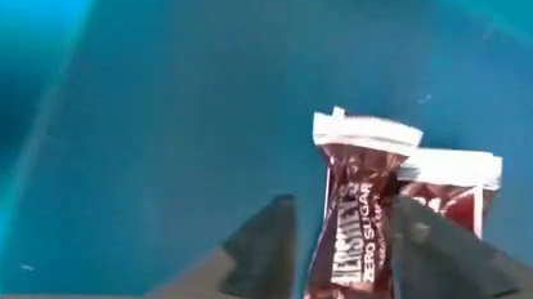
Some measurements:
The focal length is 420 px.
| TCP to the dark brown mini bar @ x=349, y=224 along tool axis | 1 centimeter |
